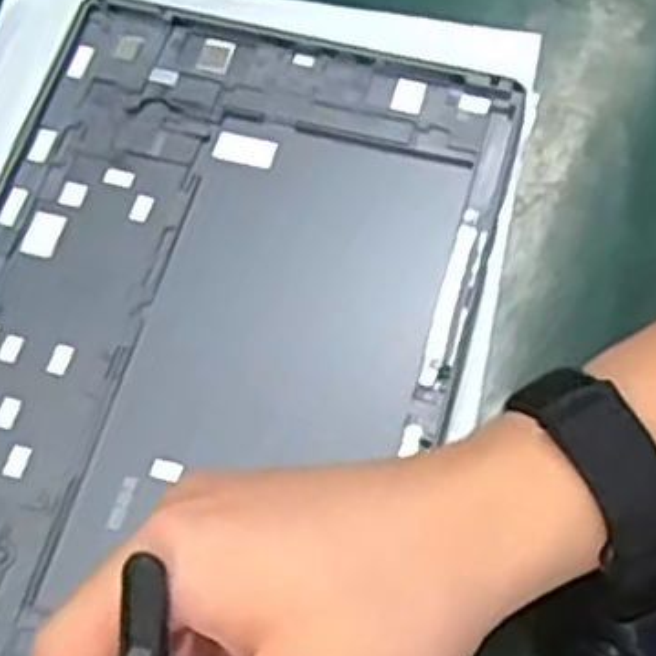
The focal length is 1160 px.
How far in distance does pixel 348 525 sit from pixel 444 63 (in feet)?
0.67

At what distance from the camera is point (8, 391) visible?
0.39 metres

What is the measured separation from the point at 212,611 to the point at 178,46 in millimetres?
235

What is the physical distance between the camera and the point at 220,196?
0.41 metres

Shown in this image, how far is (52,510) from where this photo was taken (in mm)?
367

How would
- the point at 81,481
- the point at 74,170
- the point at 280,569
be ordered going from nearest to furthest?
1. the point at 280,569
2. the point at 81,481
3. the point at 74,170

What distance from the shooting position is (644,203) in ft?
1.30

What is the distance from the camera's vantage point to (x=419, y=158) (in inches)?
16.05

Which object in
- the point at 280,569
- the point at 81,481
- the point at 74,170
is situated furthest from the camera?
the point at 74,170

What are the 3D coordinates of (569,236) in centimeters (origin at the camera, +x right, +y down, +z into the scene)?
(8.3, -3.2, 39.4)

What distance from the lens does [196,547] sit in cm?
27.2

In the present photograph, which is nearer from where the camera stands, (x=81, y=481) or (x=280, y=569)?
(x=280, y=569)

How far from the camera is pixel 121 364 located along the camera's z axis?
1.262 ft

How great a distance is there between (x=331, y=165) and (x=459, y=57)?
6.3cm

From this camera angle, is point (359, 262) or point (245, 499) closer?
point (245, 499)

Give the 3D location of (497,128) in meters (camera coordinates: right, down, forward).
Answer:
(0.061, -0.071, 0.409)

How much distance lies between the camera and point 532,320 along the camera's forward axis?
38.0 cm

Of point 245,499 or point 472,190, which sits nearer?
point 245,499

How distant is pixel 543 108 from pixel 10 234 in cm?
19.0

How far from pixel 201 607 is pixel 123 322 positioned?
0.14m

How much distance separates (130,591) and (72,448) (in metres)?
0.11

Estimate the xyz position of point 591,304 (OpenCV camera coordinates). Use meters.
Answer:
(0.088, -0.008, 0.380)

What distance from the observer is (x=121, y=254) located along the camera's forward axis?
15.85 inches
